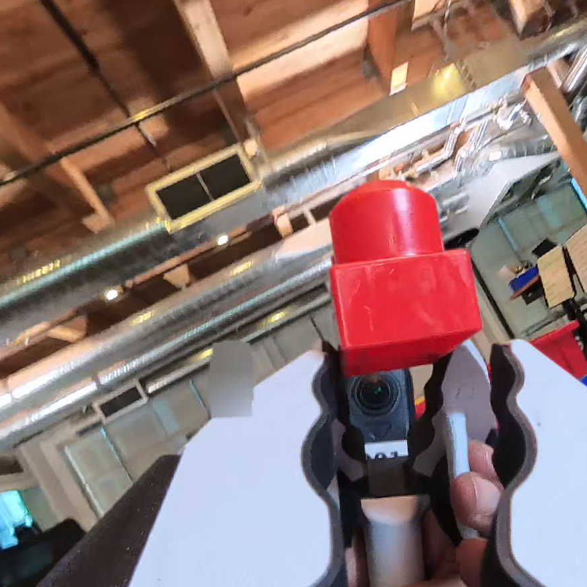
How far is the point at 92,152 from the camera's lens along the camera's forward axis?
172.76 inches

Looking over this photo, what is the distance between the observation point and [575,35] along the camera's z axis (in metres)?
4.153

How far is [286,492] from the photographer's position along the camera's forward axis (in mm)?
83

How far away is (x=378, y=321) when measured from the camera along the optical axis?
0.115 meters

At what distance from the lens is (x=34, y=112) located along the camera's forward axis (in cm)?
390.5

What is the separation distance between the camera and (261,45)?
4141 mm

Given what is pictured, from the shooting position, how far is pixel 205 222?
4.081 metres

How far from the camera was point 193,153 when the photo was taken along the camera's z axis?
191.47 inches
